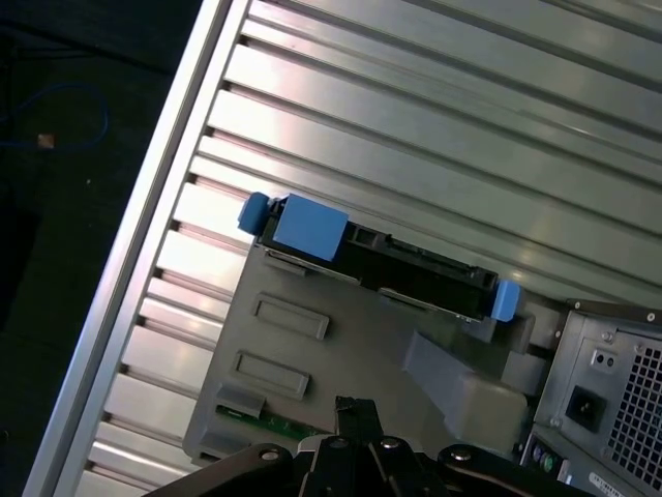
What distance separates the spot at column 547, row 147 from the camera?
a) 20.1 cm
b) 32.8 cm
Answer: b
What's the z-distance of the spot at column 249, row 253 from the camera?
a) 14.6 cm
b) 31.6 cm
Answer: b
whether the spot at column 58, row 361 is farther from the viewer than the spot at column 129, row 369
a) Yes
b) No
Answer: a
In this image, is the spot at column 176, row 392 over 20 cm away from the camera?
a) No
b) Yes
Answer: b
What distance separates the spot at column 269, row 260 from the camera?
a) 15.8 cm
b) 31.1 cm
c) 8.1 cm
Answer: b
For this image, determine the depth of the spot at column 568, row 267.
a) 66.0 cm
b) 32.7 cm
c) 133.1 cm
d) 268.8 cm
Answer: b
